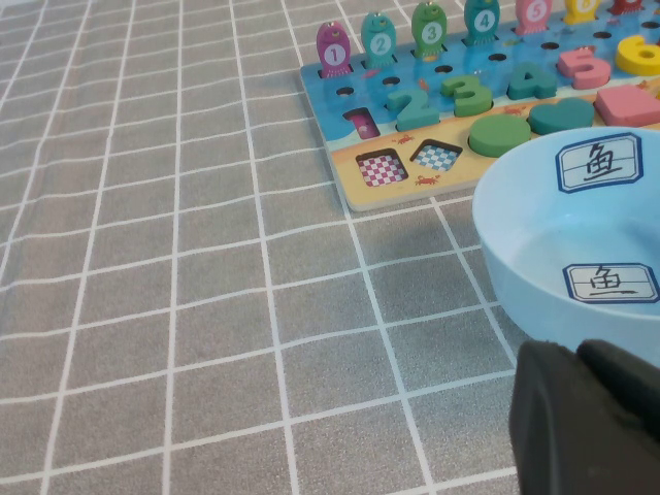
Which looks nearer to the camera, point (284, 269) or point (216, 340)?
point (216, 340)

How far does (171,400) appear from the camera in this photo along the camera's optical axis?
0.867 feet

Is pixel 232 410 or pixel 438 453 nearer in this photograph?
pixel 438 453

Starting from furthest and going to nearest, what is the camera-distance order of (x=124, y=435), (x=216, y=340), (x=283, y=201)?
(x=283, y=201) → (x=216, y=340) → (x=124, y=435)

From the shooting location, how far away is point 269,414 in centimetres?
25.3

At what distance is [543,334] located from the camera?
24.1 cm

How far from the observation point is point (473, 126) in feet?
1.200

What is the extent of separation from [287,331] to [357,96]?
20.4 centimetres

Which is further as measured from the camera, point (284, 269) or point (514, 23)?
point (514, 23)

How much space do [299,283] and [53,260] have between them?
142mm

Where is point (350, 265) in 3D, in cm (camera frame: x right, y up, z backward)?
(0.9, -0.6, -31.1)

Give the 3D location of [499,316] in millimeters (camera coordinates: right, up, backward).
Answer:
(74, -27, -275)

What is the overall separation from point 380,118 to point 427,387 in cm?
20.5

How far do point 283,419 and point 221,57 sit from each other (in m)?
0.353

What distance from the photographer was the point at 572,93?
1.286 ft

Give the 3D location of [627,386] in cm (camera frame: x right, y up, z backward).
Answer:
(4.4, -2.0, -9.4)

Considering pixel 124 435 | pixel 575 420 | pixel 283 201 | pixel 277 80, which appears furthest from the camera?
pixel 277 80

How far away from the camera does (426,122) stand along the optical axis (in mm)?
384

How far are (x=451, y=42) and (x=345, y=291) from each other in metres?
0.253

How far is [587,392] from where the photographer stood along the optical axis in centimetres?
9.0

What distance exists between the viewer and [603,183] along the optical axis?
29.9 cm

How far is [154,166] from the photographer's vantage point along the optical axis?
40.3cm

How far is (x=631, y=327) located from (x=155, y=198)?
10.64 inches
